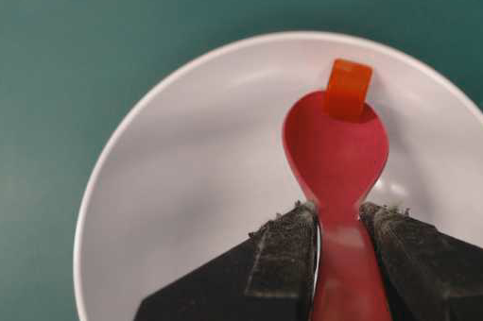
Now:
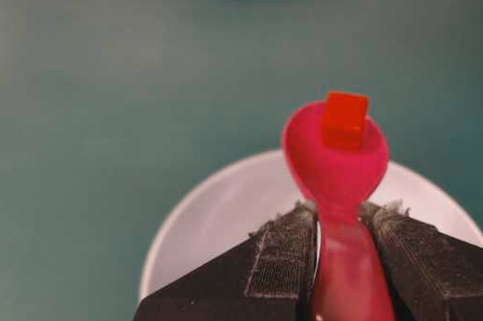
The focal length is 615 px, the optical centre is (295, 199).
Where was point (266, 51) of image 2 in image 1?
out of view
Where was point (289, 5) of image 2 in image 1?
out of view
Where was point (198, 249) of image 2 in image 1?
[153, 173]
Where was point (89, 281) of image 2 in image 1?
[43, 188]
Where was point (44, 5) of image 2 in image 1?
out of view
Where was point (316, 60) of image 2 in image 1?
out of view
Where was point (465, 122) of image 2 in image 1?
out of view
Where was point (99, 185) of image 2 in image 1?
[46, 58]
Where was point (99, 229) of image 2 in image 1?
[50, 119]
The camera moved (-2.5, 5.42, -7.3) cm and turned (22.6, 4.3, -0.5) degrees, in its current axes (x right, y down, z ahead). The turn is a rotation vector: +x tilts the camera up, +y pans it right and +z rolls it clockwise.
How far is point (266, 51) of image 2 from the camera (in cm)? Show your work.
Same point in image 1: out of view, so can't triangulate
Depth by eye ≈ 42.7 cm
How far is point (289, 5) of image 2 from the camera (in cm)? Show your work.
Same point in image 1: out of view, so can't triangulate
Depth by eye ≈ 45.8 cm
